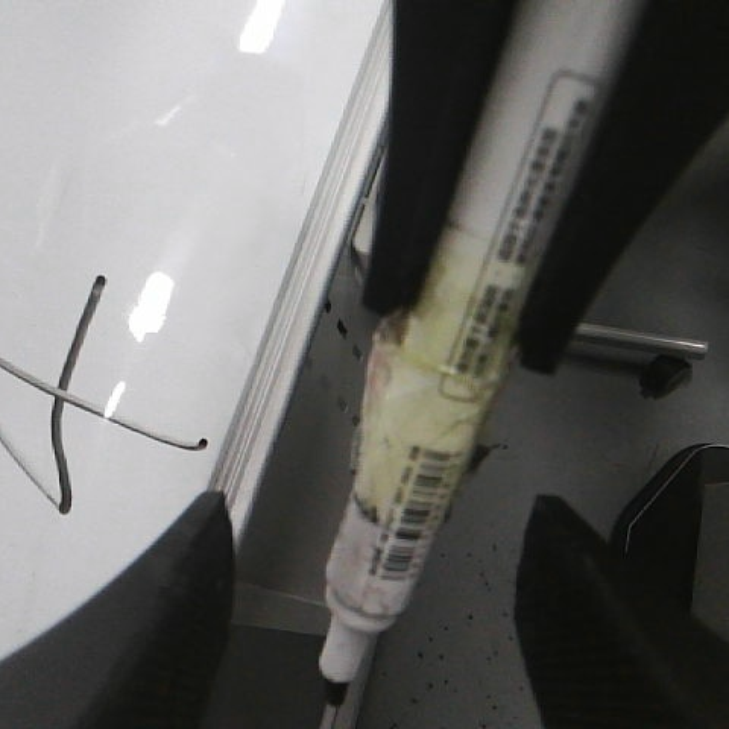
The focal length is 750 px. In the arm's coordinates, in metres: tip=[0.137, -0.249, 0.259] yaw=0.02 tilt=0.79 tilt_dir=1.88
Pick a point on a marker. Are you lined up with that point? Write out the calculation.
Marker: pixel (447, 365)
Where the gripper would land if lowered straight down: (374, 547)
Offset right in the picture ~ 0.016 m
Offset up in the picture ~ 0.017 m
Picture right, in the arm's axes = (cos(yaw), sin(yaw)) = (cos(0.02), sin(0.02)) = (1.000, 0.020)
Picture up, in the arm's axes = (-sin(yaw), cos(yaw)) = (-0.020, 1.000)
Move = offset right * picture right + offset up * picture up = 0.016 * (1.000, 0.020) + 0.017 * (-0.020, 1.000) = (0.016, 0.017) m
Target = tip + move = (0.137, -0.249) + (0.016, 0.017) = (0.153, -0.232) m
Length of the move = sqrt(0.016**2 + 0.017**2) = 0.023 m
Lined up (within 0.02 m)? 0.023 >= 0.02, so no
